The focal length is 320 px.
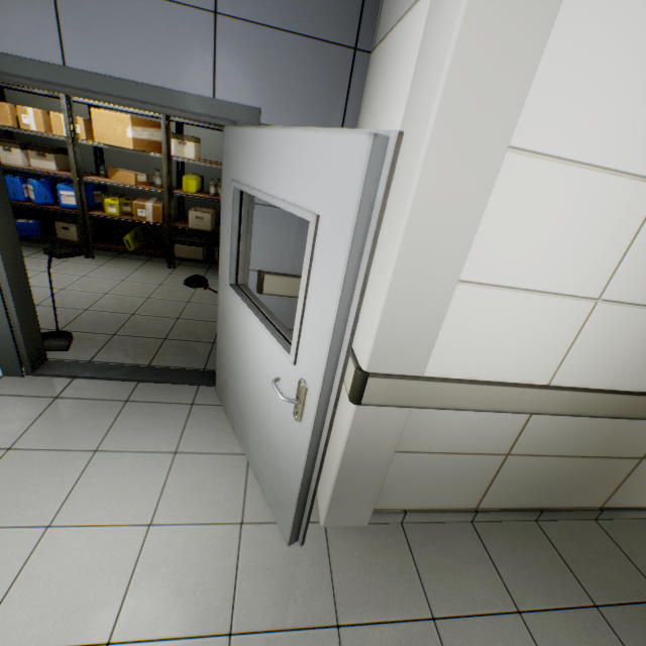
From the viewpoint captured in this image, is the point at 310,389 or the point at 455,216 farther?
the point at 310,389

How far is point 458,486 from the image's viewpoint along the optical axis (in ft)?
6.55

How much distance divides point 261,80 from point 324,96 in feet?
1.29

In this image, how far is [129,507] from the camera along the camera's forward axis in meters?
1.87

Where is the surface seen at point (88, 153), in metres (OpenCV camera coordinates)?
(-3.73, -2.69, 5.13)

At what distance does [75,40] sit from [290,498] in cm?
276

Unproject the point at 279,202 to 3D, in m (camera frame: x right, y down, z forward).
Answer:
(-0.20, -0.54, 1.43)

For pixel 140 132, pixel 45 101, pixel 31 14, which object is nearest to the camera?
pixel 31 14

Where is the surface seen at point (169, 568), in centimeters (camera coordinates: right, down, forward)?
(-78, 125, 164)

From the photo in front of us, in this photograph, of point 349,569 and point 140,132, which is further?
point 140,132

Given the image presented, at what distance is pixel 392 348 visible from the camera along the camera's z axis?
1.43 meters

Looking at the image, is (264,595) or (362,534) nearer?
(264,595)

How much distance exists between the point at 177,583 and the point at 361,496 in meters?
1.02

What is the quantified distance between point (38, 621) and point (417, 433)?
190cm

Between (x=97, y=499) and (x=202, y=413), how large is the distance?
860 millimetres

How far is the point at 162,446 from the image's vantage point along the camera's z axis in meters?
2.27

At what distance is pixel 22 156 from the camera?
4.57 metres

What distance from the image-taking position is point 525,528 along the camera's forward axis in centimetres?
219

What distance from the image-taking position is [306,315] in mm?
1363

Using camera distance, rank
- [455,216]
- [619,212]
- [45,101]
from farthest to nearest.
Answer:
[45,101], [619,212], [455,216]

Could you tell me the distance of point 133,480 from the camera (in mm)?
2016

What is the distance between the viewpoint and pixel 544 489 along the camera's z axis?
83.7 inches

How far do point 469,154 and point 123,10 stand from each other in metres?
2.05
